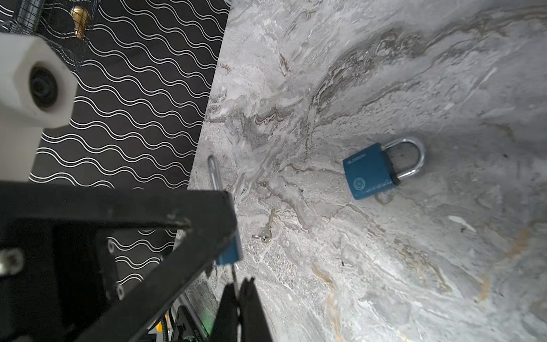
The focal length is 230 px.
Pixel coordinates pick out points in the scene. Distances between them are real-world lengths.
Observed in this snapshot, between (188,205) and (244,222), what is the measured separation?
284 millimetres

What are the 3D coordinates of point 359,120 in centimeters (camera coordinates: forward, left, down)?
(24.4, -8.2, -4.8)

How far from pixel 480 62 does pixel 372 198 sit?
0.378ft

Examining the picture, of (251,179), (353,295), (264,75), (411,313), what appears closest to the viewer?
(411,313)

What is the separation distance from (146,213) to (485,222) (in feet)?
0.639

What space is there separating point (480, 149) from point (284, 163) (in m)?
0.186

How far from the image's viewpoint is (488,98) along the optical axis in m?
0.177

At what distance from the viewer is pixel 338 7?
0.297 metres

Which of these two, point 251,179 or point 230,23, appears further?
point 230,23

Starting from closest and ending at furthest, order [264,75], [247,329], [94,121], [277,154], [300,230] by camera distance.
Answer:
[247,329] → [300,230] → [277,154] → [264,75] → [94,121]

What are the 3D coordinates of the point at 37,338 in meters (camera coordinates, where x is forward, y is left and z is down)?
(0.054, 0.062, 0.041)

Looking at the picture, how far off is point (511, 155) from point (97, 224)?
0.221 metres

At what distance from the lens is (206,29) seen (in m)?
0.637

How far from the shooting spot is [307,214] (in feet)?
0.880

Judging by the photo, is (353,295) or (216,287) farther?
(216,287)

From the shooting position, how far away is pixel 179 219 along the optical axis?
0.075m

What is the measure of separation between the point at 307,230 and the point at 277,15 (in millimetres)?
346

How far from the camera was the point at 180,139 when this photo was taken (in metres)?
0.610

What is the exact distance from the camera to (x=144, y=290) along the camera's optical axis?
65 mm

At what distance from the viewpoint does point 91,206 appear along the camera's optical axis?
66 millimetres

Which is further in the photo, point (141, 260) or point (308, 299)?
point (141, 260)

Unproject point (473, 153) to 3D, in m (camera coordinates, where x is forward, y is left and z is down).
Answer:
(0.177, -0.130, -0.011)

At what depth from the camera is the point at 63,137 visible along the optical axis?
0.442m
